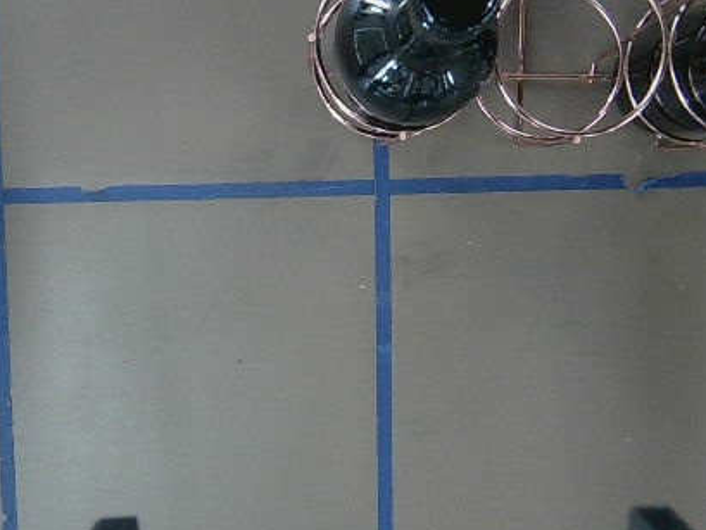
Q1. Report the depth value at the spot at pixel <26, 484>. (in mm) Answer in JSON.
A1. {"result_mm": 517}

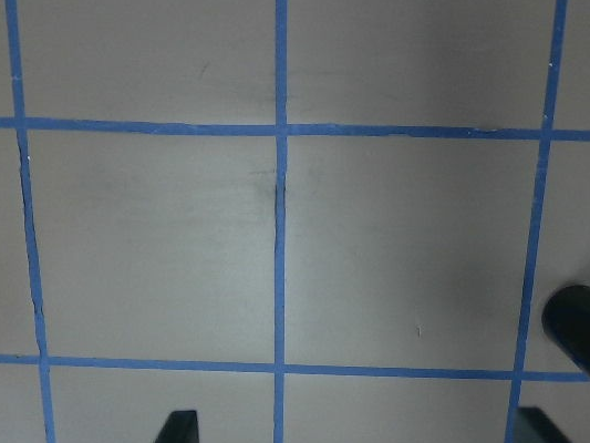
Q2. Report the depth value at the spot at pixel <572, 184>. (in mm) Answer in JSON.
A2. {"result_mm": 466}

